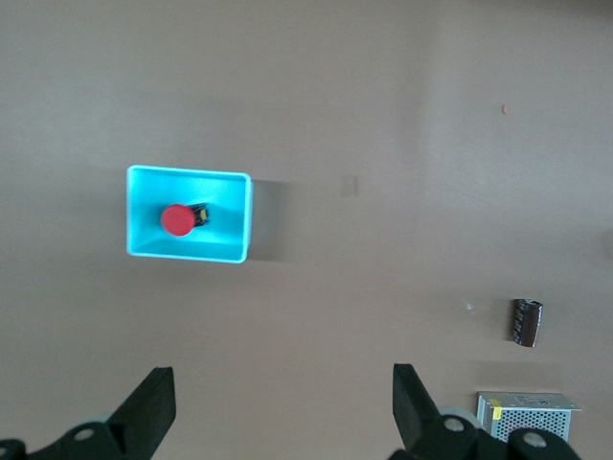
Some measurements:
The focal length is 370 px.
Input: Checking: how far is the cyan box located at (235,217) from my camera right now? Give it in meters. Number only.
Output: 0.515
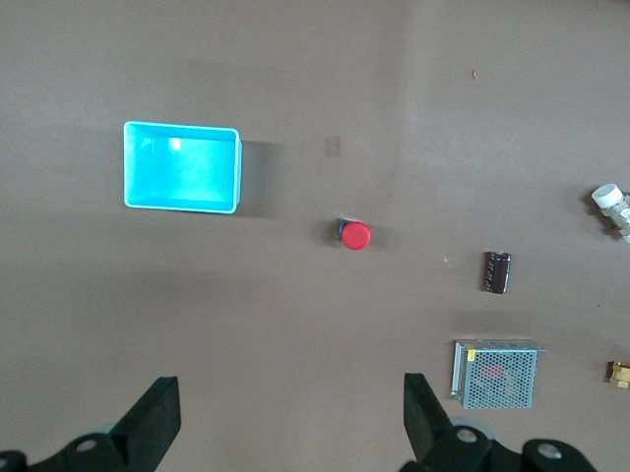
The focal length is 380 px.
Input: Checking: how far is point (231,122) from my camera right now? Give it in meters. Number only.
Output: 0.550
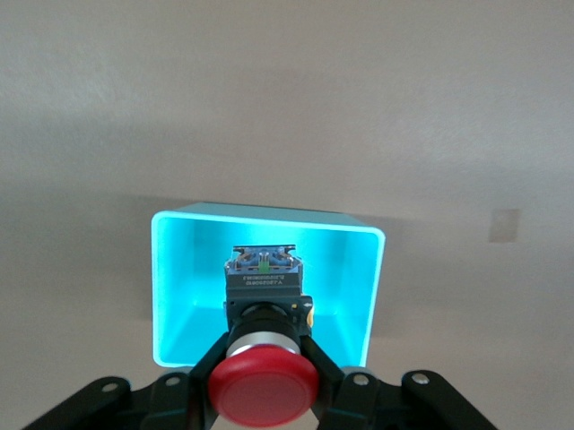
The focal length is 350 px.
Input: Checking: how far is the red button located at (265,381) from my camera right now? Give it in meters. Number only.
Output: 0.112
